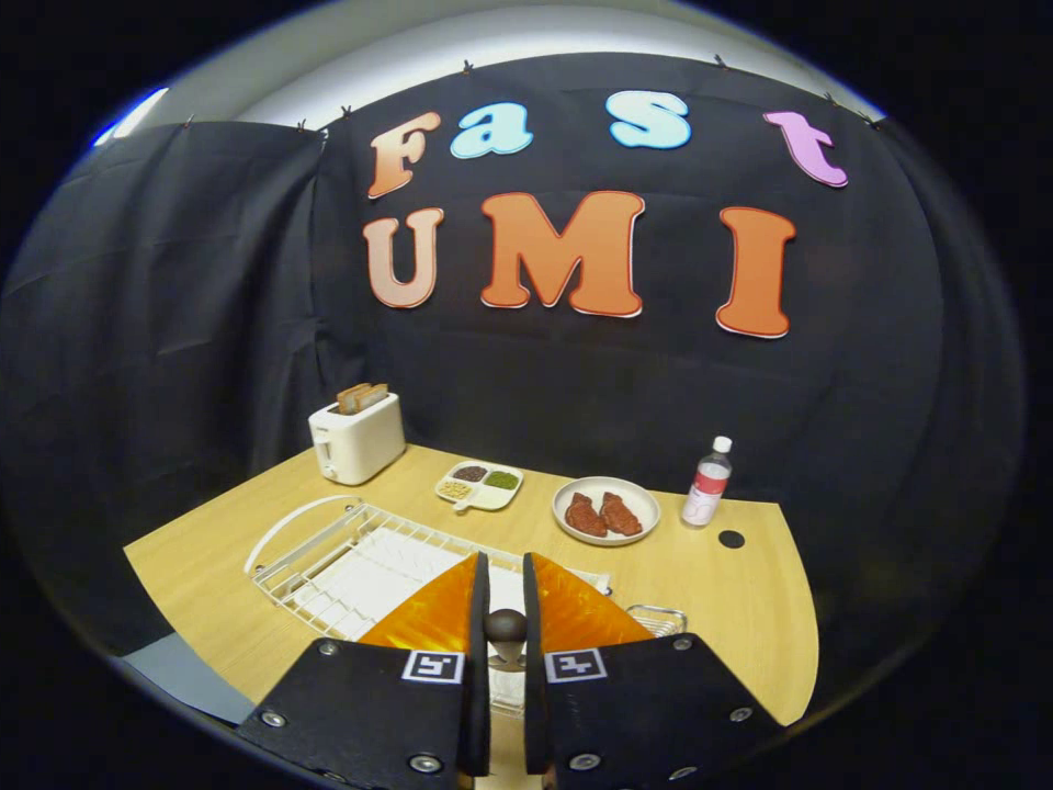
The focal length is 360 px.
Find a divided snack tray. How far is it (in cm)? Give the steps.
Pixel: (479, 485)
Edge pixels: (436, 485), (521, 485)
Apparent size = 521 - 436 = 85 px
Actual size ≈ 16.4 cm
Depth = focal length · actual size / apparent size = 360 · 16.4 / 85 = 69.5 cm
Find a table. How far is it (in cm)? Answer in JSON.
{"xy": [734, 614], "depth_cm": 33.6}
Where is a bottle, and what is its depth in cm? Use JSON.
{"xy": [706, 483], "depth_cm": 50.6}
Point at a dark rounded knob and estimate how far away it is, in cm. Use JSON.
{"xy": [505, 628], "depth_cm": 8.9}
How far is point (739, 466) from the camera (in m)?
0.623
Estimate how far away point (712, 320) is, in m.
0.559
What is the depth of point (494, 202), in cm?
64.9
